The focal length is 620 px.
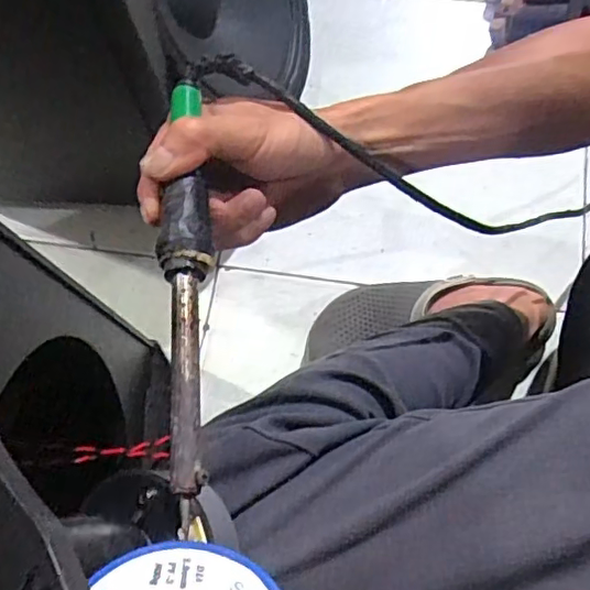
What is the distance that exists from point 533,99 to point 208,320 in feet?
1.35

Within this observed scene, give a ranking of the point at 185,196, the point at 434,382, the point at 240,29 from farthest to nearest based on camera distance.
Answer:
1. the point at 240,29
2. the point at 434,382
3. the point at 185,196

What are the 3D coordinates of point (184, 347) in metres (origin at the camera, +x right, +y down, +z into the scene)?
(-0.046, 0.022, 0.260)

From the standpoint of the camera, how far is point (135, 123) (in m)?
0.53

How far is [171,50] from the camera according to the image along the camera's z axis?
0.53 metres

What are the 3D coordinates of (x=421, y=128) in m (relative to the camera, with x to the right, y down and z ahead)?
(0.073, -0.096, 0.360)

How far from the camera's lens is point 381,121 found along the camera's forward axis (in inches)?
13.93

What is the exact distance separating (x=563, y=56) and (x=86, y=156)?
0.42 m

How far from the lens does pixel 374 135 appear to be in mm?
353

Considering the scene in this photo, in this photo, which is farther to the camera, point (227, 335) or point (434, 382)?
point (227, 335)

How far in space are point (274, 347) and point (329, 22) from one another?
401mm

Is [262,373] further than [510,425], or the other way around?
[262,373]

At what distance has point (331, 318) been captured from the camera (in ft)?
2.06

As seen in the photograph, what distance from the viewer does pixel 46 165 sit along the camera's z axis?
0.60 m

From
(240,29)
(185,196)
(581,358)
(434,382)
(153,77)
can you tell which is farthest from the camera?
(240,29)

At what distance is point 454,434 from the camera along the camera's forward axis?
336 millimetres

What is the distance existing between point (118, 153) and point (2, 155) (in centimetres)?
11.4

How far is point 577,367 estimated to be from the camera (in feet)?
1.79

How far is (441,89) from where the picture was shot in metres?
0.36

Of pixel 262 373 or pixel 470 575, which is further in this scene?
pixel 262 373

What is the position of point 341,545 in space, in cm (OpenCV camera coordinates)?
(2.1, 11.2, 28.0)

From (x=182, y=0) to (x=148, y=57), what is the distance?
185 mm
